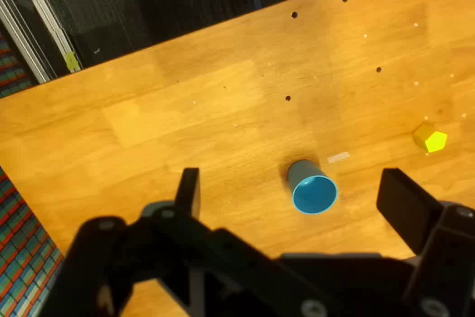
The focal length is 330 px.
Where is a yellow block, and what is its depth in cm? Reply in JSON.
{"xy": [434, 141], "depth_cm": 62.1}
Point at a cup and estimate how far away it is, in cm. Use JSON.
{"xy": [314, 194], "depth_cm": 64.2}
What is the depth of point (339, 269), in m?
0.091
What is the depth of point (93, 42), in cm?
119.6
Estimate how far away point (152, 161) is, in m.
0.618
